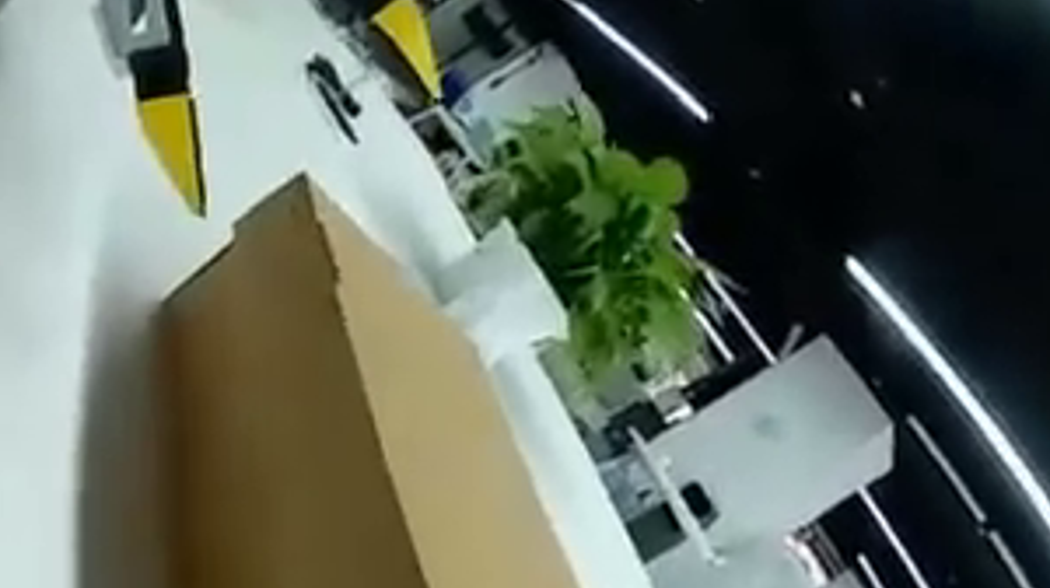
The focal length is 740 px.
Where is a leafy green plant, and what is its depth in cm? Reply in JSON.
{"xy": [596, 239], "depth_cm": 82.1}
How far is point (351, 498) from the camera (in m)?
0.204
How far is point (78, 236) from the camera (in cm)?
28.4
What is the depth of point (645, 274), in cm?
84.4
